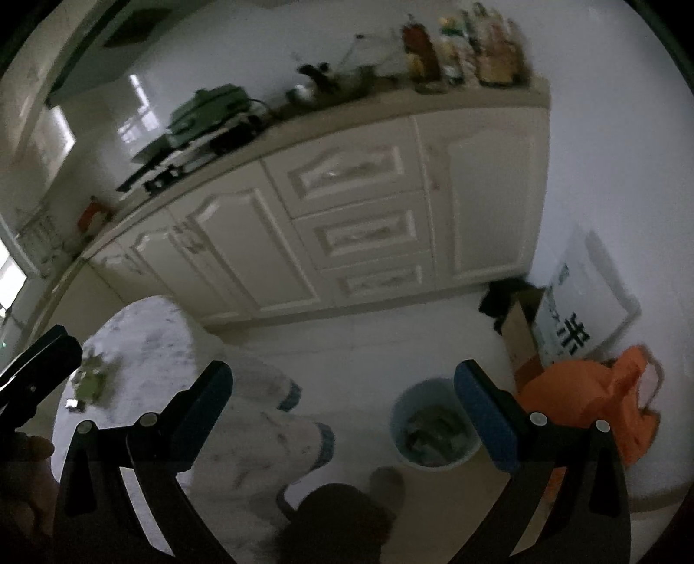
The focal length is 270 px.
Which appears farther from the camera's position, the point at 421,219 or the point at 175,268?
the point at 175,268

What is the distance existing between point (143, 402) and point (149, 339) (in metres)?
0.118

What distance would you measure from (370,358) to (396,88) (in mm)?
995

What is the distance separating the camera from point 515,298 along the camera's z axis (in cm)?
74.5

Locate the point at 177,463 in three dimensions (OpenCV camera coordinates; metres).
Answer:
(-0.050, 0.055, 0.056)

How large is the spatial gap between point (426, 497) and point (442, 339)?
1.950 ft

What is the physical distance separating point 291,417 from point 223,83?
4.301ft

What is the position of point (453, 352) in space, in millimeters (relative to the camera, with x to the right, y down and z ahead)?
(422, 256, 918)

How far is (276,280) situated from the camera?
1.006 meters

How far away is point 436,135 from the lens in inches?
22.39

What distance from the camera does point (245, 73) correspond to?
847 millimetres

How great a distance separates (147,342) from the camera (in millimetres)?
346

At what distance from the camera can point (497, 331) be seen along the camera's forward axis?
2.935 feet

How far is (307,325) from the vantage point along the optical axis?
47.79 inches

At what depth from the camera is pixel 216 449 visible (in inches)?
8.71

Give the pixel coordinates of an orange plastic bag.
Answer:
(594,404)

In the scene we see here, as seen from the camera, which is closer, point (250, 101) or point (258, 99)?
point (250, 101)

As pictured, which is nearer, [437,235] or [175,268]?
[437,235]
